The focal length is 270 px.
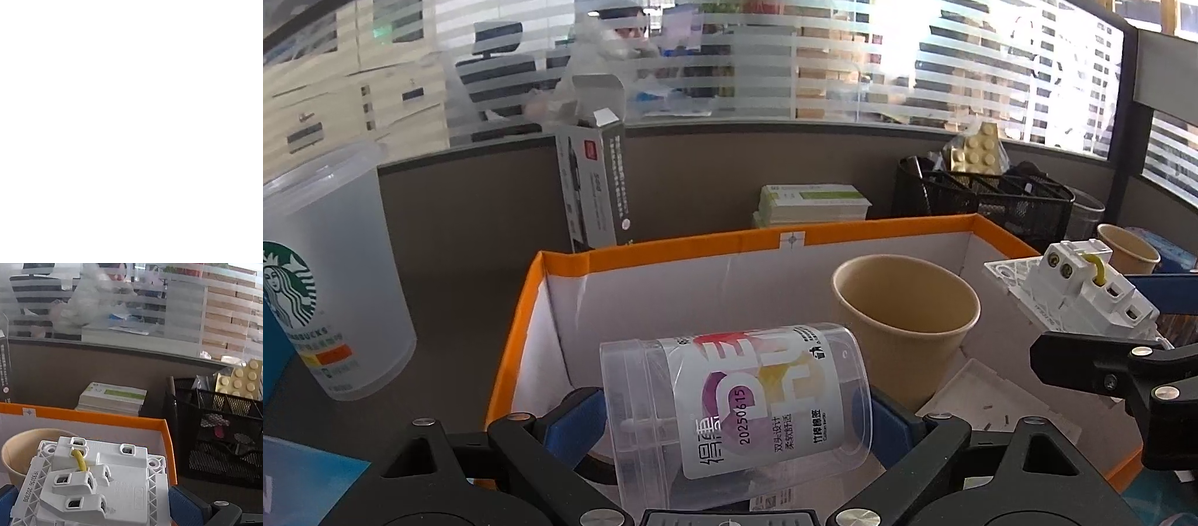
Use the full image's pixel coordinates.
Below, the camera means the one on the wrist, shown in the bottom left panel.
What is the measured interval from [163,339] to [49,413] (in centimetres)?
21.5

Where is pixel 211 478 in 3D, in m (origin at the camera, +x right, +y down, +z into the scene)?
(0.110, 0.110, 0.355)

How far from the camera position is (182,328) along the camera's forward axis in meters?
0.400

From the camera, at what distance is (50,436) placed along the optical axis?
24.9 cm

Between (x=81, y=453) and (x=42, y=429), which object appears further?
(x=42, y=429)

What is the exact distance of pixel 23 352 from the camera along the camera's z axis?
0.446 m

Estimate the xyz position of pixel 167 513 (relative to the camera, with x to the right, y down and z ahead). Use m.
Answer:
(0.018, 0.053, 0.117)

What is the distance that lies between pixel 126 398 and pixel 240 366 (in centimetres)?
17.9

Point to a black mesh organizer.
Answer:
(232, 443)

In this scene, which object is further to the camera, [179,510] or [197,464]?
[197,464]

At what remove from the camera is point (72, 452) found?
4.99 inches

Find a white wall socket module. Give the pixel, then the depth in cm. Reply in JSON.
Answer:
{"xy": [91, 495], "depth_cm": 11.0}

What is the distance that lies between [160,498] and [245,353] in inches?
13.13

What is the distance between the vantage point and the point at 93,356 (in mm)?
431

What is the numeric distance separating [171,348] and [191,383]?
0.063 meters

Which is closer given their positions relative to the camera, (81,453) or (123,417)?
(81,453)

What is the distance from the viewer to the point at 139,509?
0.113 metres

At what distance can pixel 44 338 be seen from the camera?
1.439 feet

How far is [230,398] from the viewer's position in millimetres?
377
